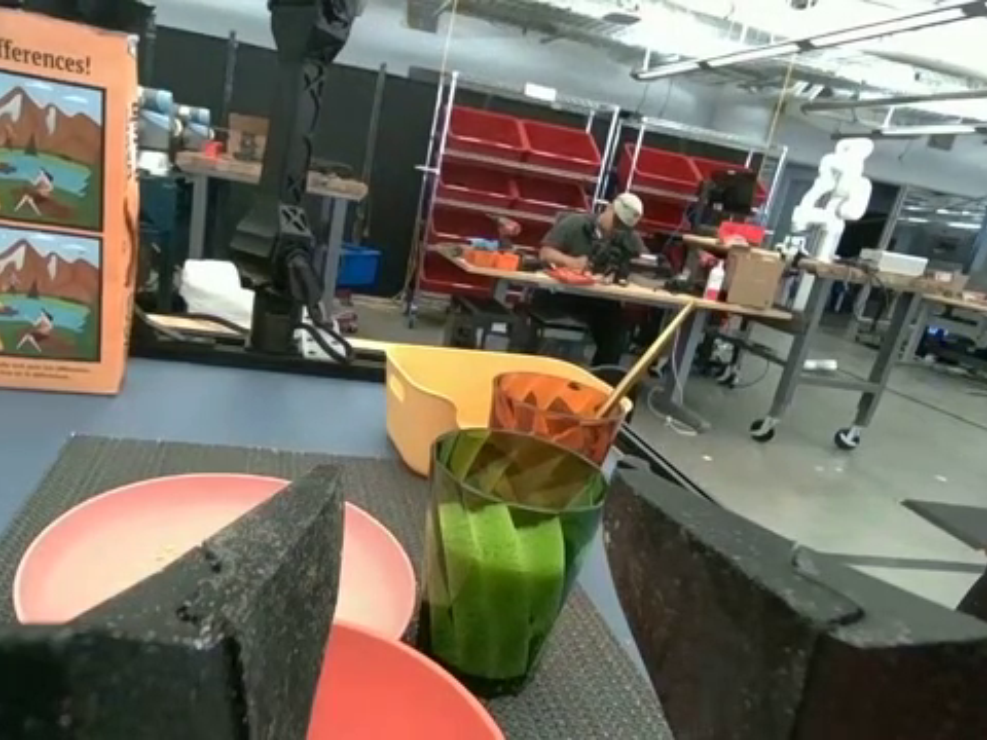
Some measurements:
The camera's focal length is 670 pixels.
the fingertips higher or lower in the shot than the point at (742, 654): Higher.
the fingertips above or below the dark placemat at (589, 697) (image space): Above.
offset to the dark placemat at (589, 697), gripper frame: 3.3 in right, 8.5 in down, 6.3 in forward.
